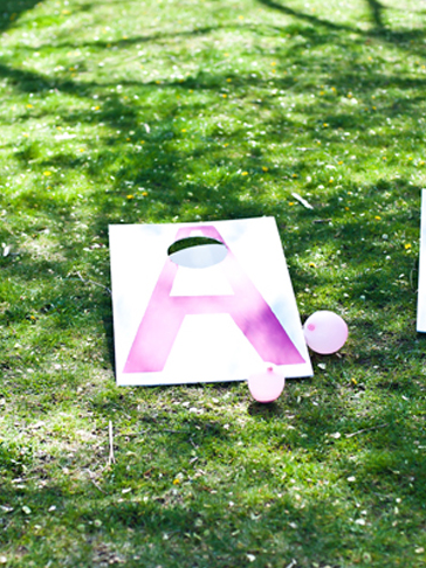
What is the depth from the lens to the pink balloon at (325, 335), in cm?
383.4
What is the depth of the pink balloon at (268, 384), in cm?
355.5
